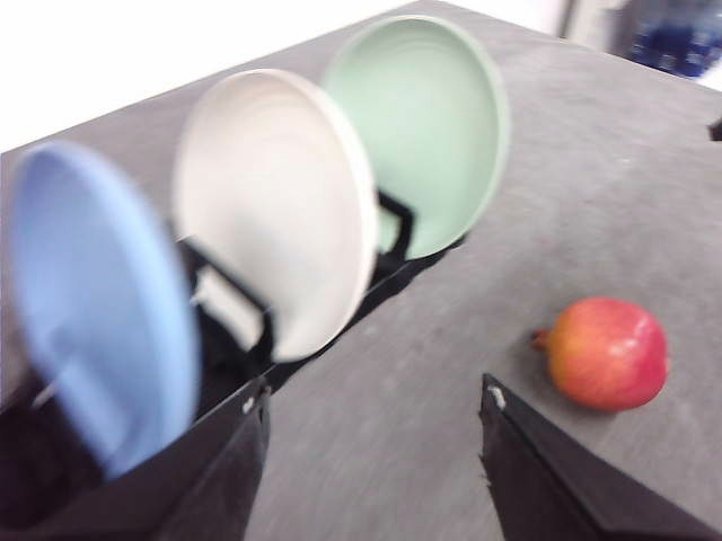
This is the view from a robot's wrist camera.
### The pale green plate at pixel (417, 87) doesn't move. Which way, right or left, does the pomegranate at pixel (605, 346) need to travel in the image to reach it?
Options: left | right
left

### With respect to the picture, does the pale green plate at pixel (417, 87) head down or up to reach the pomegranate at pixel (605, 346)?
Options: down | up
down

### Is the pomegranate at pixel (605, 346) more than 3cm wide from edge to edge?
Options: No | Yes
Yes

